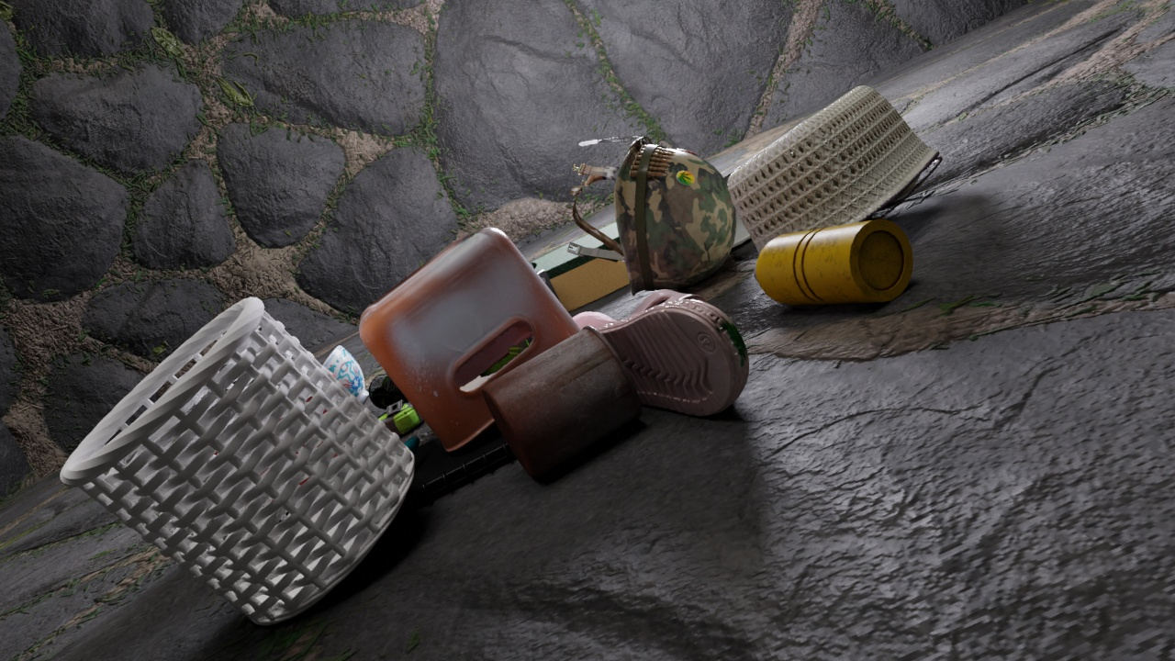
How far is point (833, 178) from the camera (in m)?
0.873
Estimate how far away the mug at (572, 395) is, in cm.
71.5
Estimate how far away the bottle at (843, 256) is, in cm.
77.4
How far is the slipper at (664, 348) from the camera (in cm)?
69.4
